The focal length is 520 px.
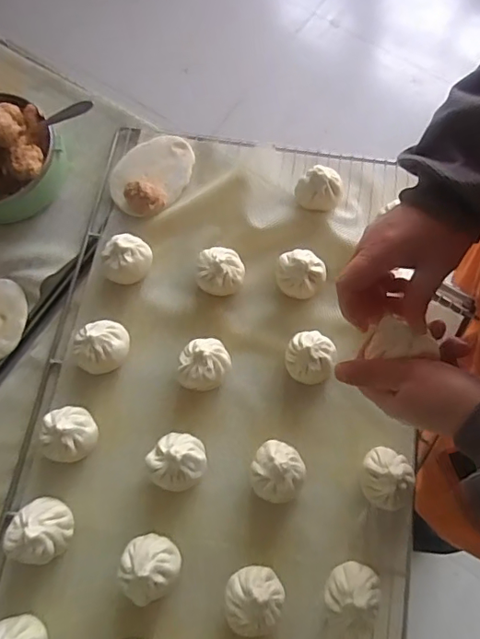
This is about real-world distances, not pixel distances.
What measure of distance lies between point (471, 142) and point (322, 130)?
1.33 metres

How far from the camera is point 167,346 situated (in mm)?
576

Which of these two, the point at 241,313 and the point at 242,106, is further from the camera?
the point at 242,106

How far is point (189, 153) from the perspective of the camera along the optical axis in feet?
2.07

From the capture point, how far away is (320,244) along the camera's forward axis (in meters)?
0.59

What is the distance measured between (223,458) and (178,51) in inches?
59.86

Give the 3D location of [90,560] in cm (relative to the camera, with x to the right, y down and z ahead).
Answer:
(-13.5, 22.1, 52.4)

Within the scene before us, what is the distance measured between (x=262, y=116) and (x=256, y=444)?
1323 millimetres

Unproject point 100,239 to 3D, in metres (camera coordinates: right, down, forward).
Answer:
(-0.157, -0.094, 0.612)

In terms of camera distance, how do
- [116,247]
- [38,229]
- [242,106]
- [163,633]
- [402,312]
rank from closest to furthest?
[402,312] → [163,633] → [116,247] → [38,229] → [242,106]

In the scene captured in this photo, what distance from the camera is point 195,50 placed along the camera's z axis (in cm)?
165.9

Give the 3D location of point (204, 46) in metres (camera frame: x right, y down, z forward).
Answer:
(-0.118, -0.904, 1.660)

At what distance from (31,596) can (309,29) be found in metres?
1.73

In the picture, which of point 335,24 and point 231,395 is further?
point 335,24

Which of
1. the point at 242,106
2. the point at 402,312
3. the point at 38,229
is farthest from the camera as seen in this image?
the point at 242,106

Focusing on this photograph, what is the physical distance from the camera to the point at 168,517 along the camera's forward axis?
1.737 feet

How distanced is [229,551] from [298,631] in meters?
0.09

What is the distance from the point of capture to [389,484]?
19.15 inches

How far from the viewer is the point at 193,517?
1.743 ft

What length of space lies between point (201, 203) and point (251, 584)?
1.274 feet

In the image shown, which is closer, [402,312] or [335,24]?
[402,312]

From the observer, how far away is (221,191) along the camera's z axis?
1.956 feet

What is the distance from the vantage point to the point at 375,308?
1.288ft
